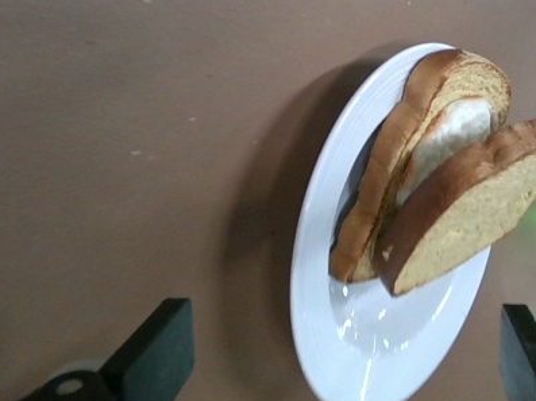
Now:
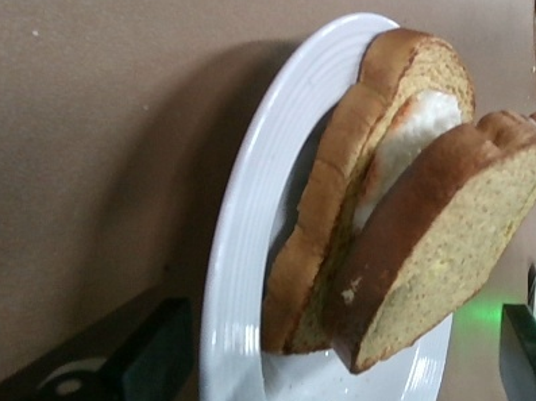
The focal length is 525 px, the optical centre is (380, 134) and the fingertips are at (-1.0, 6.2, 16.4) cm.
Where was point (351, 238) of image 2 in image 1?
[395, 210]
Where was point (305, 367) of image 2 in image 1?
[364, 288]
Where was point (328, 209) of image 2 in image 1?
[377, 194]
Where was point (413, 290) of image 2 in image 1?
[433, 251]
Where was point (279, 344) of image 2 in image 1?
[345, 277]
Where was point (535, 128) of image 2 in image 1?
[534, 140]
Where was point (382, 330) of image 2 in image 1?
[411, 274]
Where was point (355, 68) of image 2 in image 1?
[400, 90]
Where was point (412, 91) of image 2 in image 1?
[443, 104]
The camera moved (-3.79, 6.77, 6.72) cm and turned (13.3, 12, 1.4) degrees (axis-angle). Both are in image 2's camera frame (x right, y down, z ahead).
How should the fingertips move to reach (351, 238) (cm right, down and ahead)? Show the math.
In image 1: (395, 210)
Lens distortion: small
With the camera's turn undone = (395, 210) rotated by (-13.3, -12, -1.4) degrees = (284, 345)
Shift in y = 345 - 238 = 107 px
Pixels from centre = 345 - 134 = 211 px
Depth = (focal length × move down - pixels from centre × move ahead) / shift = (525 × 6.77 - 211 × 6.72) / 107 = (3554.25 - 1417.92) / 107 = 2136.33 / 107 = 20.0 cm
Right of the camera = (x - centre x) × depth / focal length = (351 - 380) × 20.0 / 525 = -1.1 cm
Down from the camera = (y - centre y) × depth / focal length = (238 - 134) × 20.0 / 525 = 4.0 cm
From the fingertips = (right, down, depth) - fingertips = (-1.1, 4.0, 20.0) - (-1.0, 6.2, 16.4) = (-0.1, -2.2, 3.6) cm
If I closed now, would that point be between the fingertips? no
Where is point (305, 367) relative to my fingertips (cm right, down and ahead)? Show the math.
In image 1: (364, 288)
Lens distortion: small
With the camera's turn undone = (364, 288) rotated by (-13.3, -12, -1.4) degrees = (249, 442)
Shift in y = 442 - 367 = 75 px
Pixels from centre = 442 - 134 = 308 px
Depth = (focal length × move down - pixels from centre × move ahead) / shift = (525 × 6.77 - 308 × 6.72) / 75 = (3554.25 - 2069.76) / 75 = 1484.49 / 75 = 19.8 cm
Right of the camera = (x - centre x) × depth / focal length = (305 - 380) × 19.8 / 525 = -2.8 cm
Down from the camera = (y - centre y) × depth / focal length = (367 - 134) × 19.8 / 525 = 8.8 cm
From the fingertips = (right, down, depth) - fingertips = (-2.8, 8.8, 19.8) - (-1.0, 6.2, 16.4) = (-1.8, 2.6, 3.4) cm
If I closed now, would that point be between the fingertips? no
